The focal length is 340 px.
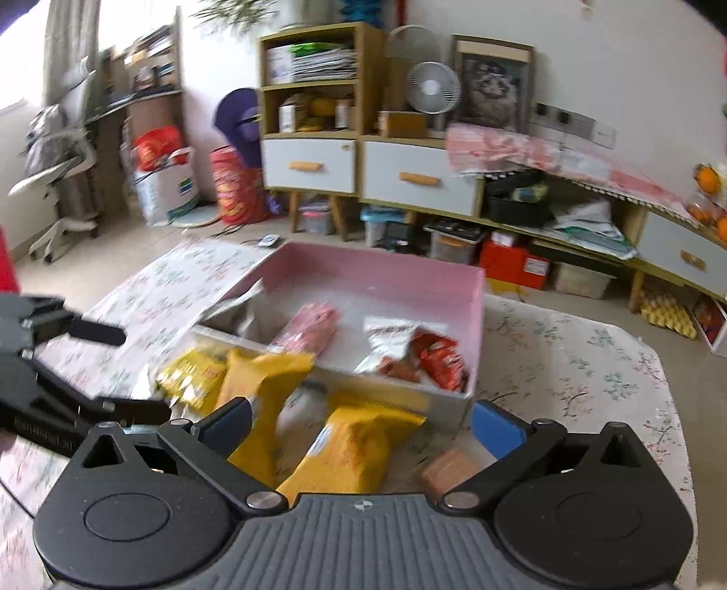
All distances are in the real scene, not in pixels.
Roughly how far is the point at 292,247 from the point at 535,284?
0.87 meters

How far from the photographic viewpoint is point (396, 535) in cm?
4.7

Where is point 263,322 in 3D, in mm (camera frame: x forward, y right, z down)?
(302, -94, 2)

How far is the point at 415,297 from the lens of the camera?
396 millimetres

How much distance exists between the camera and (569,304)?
0.96m

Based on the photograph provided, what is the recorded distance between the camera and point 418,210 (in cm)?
102.6

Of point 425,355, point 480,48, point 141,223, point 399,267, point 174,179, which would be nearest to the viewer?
point 425,355

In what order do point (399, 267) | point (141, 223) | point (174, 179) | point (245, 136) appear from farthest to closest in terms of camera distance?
point (141, 223), point (174, 179), point (245, 136), point (399, 267)

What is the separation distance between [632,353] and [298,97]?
1230 millimetres

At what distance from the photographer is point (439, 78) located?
837 millimetres

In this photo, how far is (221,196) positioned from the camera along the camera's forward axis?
1.32 metres

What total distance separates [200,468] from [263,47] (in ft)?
4.26

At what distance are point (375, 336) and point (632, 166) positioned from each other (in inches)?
49.07

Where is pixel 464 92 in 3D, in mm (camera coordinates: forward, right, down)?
(937, 342, -790)

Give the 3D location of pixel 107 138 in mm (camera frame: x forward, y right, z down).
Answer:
(1366, -1568, -1111)

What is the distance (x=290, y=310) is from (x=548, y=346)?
29.5 centimetres

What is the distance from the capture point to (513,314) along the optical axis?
0.38 m

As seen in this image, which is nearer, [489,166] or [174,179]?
[489,166]

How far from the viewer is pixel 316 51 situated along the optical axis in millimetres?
806

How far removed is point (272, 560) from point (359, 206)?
1248mm

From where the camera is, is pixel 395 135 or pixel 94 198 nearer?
pixel 395 135

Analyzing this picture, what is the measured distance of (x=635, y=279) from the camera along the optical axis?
0.86m

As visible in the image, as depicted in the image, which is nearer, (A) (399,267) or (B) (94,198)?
(A) (399,267)
